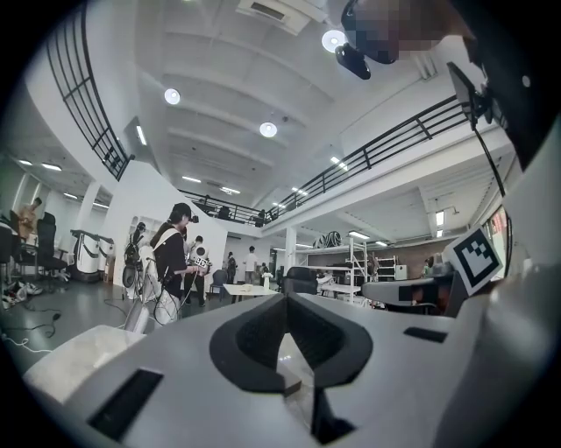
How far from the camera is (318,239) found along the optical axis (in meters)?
3.150

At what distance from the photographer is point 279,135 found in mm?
4502

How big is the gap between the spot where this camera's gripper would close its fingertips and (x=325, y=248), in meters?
2.819

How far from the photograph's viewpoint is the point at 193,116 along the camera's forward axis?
352.1 centimetres

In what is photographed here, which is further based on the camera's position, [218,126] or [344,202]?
[218,126]

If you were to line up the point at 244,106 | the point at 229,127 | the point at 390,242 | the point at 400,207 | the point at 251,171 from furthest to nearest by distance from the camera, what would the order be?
1. the point at 251,171
2. the point at 390,242
3. the point at 229,127
4. the point at 244,106
5. the point at 400,207

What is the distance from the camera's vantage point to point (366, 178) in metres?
2.058

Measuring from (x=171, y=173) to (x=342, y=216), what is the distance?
9.077 metres

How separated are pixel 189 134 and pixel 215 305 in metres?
6.435

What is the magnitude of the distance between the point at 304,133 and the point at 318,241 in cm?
404.6

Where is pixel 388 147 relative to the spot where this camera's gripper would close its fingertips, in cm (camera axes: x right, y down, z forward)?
(213.3, -167.3, 191.0)

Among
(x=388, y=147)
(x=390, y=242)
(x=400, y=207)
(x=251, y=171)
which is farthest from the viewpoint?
(x=251, y=171)

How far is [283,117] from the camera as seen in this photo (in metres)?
3.567

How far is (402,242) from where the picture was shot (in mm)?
4902

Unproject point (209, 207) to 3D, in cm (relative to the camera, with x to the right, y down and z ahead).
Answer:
(-312.4, -80.7, 512.5)

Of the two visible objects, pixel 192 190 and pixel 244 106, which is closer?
pixel 244 106

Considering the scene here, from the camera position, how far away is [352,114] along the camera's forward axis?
2.723m

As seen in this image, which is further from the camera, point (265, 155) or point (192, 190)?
point (192, 190)

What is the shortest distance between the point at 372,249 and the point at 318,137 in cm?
544.8

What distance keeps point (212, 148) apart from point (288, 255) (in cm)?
565.4

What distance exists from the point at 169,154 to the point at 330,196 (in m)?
7.860

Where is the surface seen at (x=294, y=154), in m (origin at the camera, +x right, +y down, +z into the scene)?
(0.452, -3.018, 5.075)

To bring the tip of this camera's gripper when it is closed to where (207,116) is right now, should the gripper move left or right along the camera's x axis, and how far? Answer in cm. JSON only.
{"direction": "left", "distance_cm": 279.7}

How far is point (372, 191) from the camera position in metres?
2.029

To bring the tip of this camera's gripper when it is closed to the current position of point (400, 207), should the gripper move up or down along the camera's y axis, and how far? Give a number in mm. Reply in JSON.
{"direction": "up", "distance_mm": 551}

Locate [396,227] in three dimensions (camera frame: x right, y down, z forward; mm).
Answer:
(4039, 6, 3872)

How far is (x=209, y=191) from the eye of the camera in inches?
310.95
